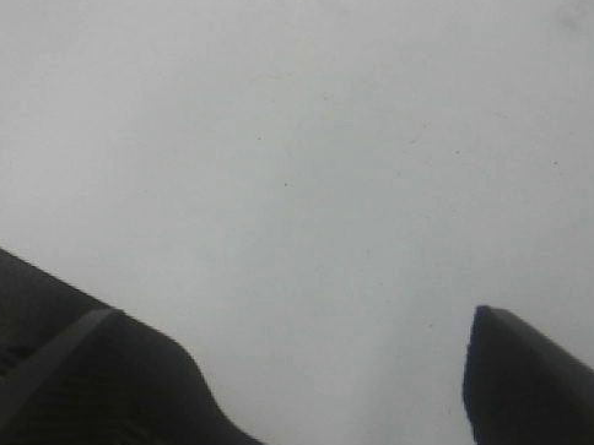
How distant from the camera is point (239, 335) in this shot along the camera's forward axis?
0.34m

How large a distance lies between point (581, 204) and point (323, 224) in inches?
5.62

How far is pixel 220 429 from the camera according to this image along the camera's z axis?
13.11 inches

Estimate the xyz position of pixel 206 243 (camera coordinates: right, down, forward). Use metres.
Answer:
(-0.052, 0.012, 0.351)

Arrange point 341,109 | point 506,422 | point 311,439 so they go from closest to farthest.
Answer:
point 506,422
point 311,439
point 341,109

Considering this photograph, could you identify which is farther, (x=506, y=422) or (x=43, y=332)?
(x=43, y=332)

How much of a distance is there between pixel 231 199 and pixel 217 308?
63 millimetres

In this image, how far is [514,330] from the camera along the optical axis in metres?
0.11

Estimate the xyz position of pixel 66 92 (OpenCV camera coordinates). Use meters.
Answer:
(-0.141, -0.080, 0.375)

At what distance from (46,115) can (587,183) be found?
1.046 feet

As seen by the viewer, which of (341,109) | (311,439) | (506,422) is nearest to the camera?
(506,422)

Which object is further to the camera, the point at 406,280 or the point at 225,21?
the point at 225,21

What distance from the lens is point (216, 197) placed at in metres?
0.35

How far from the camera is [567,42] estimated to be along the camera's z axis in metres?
0.36

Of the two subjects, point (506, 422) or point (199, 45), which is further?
point (199, 45)

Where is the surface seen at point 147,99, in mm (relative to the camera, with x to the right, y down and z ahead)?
(-90, -75, 369)

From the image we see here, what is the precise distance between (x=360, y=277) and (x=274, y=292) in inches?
1.91

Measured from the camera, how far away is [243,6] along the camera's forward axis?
1.234 feet

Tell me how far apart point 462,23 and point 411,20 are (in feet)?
0.10

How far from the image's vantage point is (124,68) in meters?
0.37

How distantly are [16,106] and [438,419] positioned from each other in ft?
1.00

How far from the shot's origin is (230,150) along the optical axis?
1.181ft

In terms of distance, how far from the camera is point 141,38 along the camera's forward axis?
0.38 metres
